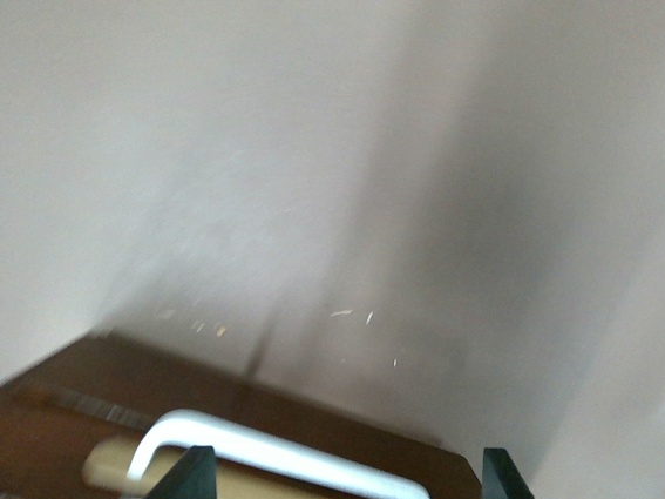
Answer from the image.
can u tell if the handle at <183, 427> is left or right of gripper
left
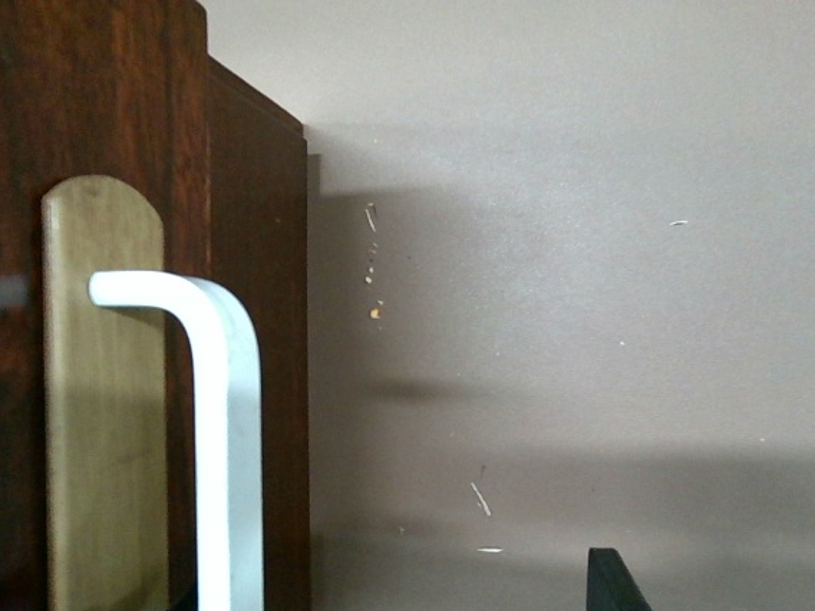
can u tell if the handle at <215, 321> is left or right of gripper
left
